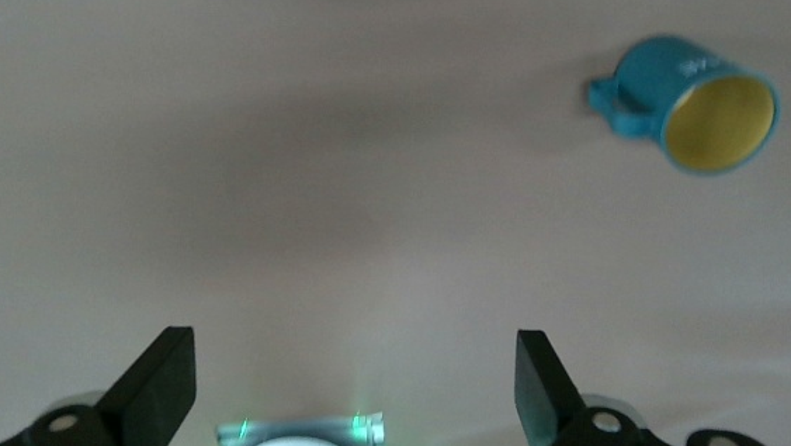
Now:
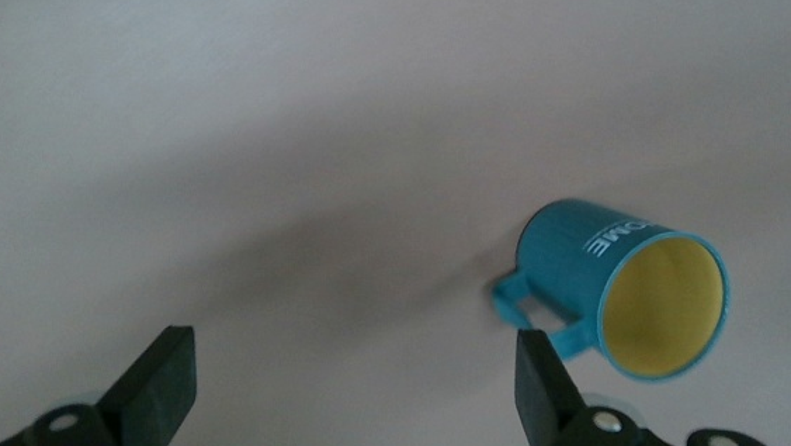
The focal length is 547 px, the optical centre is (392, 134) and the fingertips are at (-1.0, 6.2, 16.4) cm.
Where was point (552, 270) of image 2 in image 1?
[642, 80]
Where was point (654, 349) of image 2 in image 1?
[702, 150]
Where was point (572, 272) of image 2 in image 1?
[658, 83]
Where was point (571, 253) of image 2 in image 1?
[661, 71]
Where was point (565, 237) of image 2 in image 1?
[661, 59]
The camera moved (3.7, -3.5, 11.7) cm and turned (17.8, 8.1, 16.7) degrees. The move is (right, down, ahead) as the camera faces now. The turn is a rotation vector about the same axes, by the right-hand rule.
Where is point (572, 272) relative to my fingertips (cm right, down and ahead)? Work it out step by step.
Same point in image 1: (658, 83)
Lens distortion: small
Without the rotation = (658, 83) rotated by (-17.8, -8.1, -16.7) degrees = (568, 190)
Parallax in y = 190 − 272 = -82 px
Pixels from centre = 190 − 134 = 56 px
Depth = (focal length × move down − pixels from centre × move ahead) ÷ parallax = (547 × (-3.5) − 56 × 11.7) ÷ (-82) = (-1914.5 − 655.2) ÷ (-82) = -2569.7 ÷ (-82) = 31.3 cm
Right of the camera = (x − centre x) × depth ÷ focal length = (572 − 392) × 31.3 ÷ 547 = 10.3 cm
Down from the camera = (y − centre y) × depth ÷ focal length = (272 − 134) × 31.3 ÷ 547 = 7.9 cm
Offset = (right, down, depth) − fingertips = (10.3, 7.9, 31.3) − (-1.0, 6.2, 16.4) = (11.3, 1.7, 14.9) cm
Between the fingers? no
